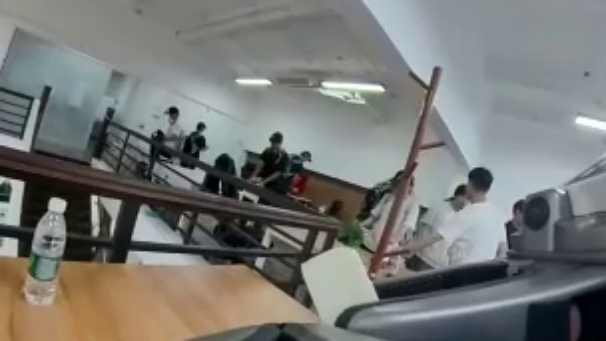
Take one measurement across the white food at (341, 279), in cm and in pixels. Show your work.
Real size ~ 2.6 cm
Edge pixels: (312, 296), (366, 266)
Size in pixels = sqrt((366 - 312)**2 + (296 - 266)**2) = 62 px
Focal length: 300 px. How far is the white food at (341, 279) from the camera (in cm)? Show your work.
Depth = focal length * real size / size in pixels = 300 * 2.6 / 62 = 12.6 cm
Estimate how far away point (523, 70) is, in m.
3.03
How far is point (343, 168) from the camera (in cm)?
519.9
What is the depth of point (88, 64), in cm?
501.2
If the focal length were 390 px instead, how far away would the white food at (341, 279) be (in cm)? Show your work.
Depth = focal length * real size / size in pixels = 390 * 2.6 / 62 = 16.4 cm
